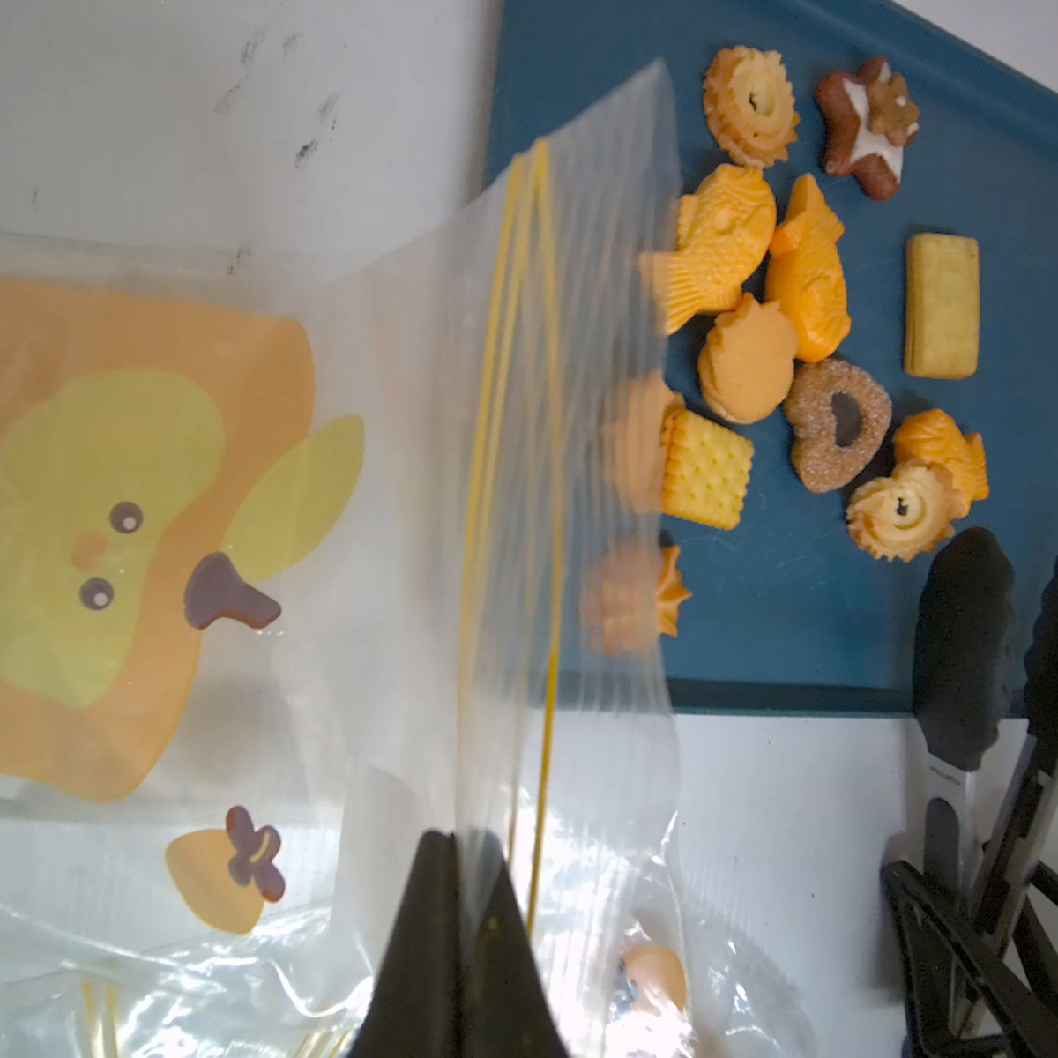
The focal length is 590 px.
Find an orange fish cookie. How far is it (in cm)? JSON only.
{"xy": [807, 273], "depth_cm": 21.7}
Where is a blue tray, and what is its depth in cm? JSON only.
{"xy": [1030, 178], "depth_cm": 27.6}
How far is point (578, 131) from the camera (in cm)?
20.1
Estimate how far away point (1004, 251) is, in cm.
27.3
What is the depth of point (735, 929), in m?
0.24
